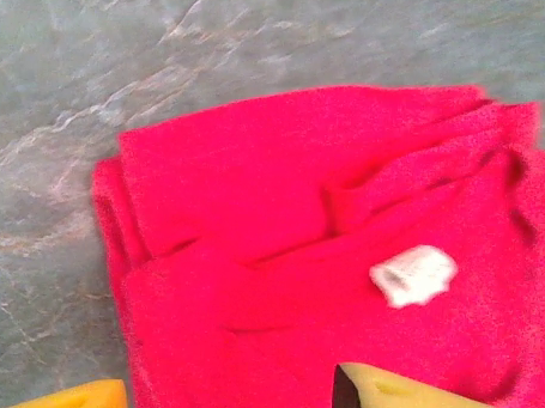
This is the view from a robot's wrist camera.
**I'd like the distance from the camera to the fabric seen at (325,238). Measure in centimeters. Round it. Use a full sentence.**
The fabric seen at (325,238) lies at roughly 19 cm from the camera.

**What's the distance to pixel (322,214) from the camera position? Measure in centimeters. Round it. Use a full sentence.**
The range from the camera to pixel (322,214) is 19 cm.

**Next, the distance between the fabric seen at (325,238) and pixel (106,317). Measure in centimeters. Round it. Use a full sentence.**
Measured point to point, the fabric seen at (325,238) and pixel (106,317) are 9 cm apart.

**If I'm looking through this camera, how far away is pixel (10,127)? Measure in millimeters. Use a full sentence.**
Pixel (10,127) has a depth from the camera of 167 mm.

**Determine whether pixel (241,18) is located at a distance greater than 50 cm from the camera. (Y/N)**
N

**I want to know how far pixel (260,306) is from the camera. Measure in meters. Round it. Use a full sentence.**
Looking through the camera, pixel (260,306) is about 0.17 m away.

